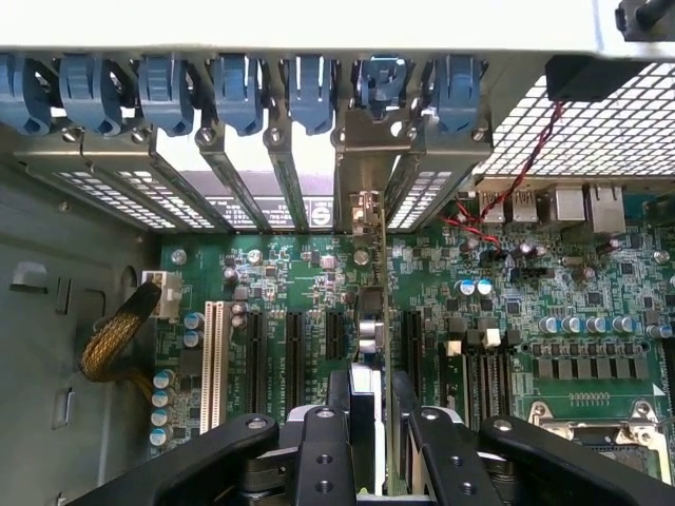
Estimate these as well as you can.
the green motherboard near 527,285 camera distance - 22.8 centimeters
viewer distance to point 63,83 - 10.9 centimeters
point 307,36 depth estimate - 8.4 centimeters
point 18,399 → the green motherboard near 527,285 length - 23.2 centimeters
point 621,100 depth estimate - 13.3 centimeters
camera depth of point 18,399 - 13.5 centimeters
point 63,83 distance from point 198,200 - 7.0 centimeters
